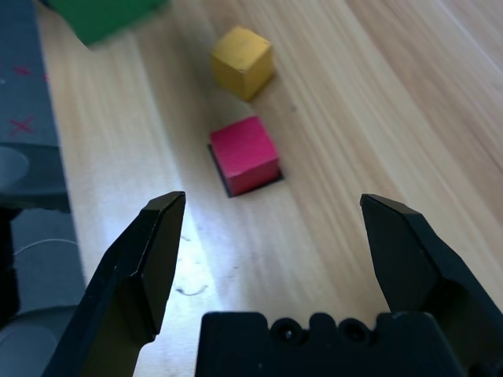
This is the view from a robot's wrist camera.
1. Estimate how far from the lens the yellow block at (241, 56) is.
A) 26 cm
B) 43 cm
A
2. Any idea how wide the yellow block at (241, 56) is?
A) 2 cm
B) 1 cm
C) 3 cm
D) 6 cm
D
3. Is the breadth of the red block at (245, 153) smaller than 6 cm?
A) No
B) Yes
B
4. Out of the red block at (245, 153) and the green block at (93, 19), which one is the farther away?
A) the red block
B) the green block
A
